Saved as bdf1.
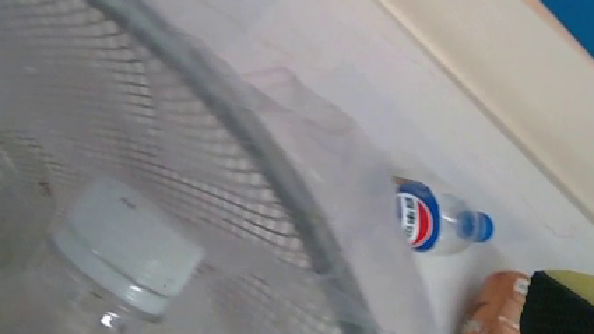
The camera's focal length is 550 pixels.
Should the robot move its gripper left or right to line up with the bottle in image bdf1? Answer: right
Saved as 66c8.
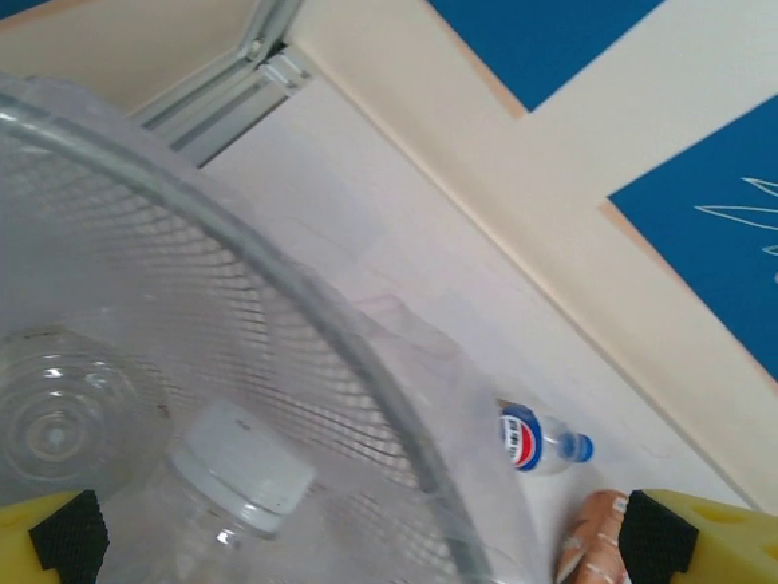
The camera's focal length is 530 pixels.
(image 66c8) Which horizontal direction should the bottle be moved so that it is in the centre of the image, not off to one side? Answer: left
